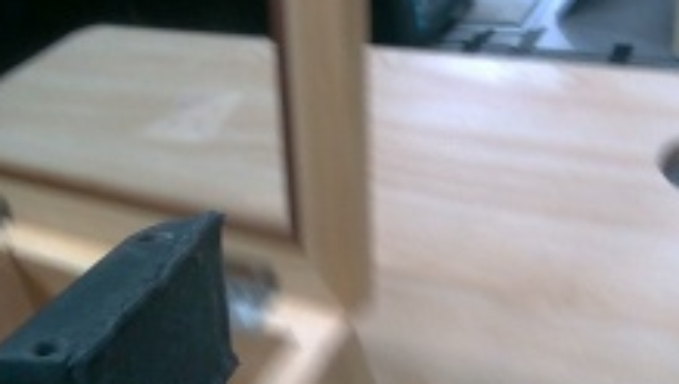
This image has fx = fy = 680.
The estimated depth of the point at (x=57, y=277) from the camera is 28.7 cm.
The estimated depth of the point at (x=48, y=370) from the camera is 6.6 cm.
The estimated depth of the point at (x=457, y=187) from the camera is 35.3 cm.
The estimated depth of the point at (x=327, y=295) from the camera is 22.0 cm.
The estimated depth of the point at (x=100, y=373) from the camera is 6.9 cm.
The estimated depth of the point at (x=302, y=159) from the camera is 20.7 cm.
